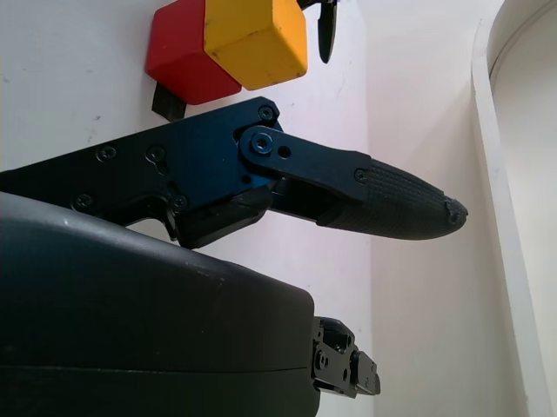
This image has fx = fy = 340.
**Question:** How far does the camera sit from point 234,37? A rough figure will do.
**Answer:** 18cm

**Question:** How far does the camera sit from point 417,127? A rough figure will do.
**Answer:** 68cm

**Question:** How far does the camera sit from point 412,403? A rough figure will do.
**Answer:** 48cm

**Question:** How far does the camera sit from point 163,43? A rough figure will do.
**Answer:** 21cm

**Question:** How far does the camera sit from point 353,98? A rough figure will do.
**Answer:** 68cm

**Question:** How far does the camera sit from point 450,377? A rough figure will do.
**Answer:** 47cm

